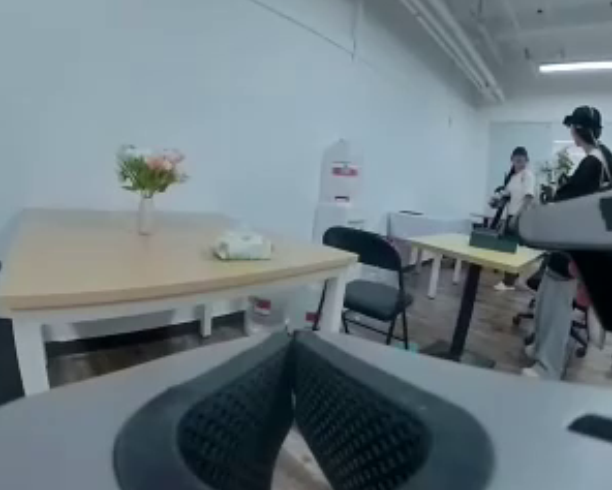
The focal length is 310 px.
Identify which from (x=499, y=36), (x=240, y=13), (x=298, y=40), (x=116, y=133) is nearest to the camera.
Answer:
(x=116, y=133)

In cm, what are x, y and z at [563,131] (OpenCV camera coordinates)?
(425.2, -168.1, 406.1)

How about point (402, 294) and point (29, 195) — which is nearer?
point (29, 195)

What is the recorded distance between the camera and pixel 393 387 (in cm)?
7.9

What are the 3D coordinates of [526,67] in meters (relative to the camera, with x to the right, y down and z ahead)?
(3.856, -2.890, 4.171)

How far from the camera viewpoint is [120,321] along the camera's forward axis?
5.097ft

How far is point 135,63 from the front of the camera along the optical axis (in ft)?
3.995

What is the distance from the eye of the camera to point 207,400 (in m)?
0.073

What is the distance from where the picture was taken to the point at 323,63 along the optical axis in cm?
210.0

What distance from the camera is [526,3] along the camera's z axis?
297.9 centimetres

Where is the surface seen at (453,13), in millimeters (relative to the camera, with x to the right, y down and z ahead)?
(1924, -2837, 3048)

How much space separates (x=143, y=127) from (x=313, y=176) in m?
1.265

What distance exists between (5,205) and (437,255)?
3083mm

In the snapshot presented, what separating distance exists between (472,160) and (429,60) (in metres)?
2.310

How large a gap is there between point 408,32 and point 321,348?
3852 millimetres

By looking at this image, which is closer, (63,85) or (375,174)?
(63,85)

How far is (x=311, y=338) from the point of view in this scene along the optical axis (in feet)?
0.351

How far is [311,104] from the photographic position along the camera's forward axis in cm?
209.8

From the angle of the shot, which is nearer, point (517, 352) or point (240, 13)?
point (240, 13)

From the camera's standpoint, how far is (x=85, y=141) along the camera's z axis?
3.829 feet

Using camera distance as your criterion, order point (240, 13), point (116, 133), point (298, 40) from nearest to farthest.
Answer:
point (116, 133)
point (240, 13)
point (298, 40)

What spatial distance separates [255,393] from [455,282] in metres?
3.722

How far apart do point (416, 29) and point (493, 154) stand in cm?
285.9
